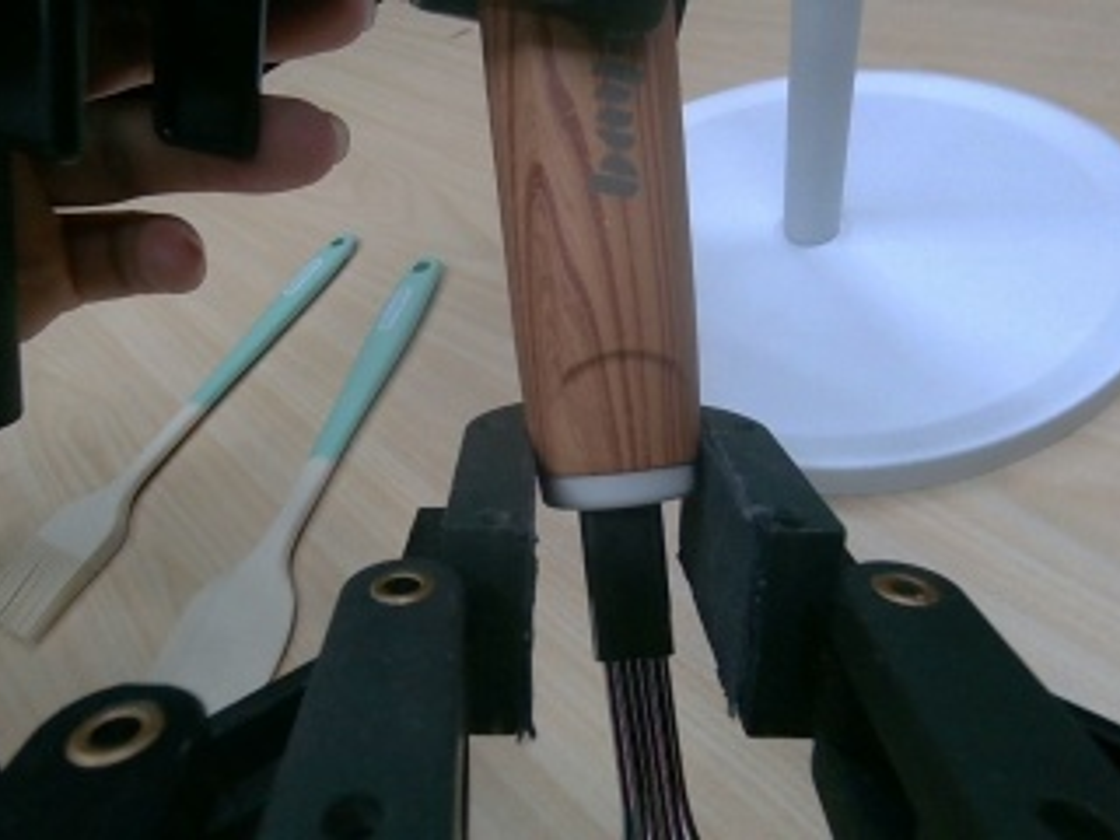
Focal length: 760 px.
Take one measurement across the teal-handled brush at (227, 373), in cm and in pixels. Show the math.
Real size ≈ 20.0 cm
Edge pixels: (1, 625), (352, 235)
Apparent size = √((352 − 1)² + (625 − 235)²) = 525 px
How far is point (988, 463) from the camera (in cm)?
20.3
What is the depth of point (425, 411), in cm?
27.0
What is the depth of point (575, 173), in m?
0.08
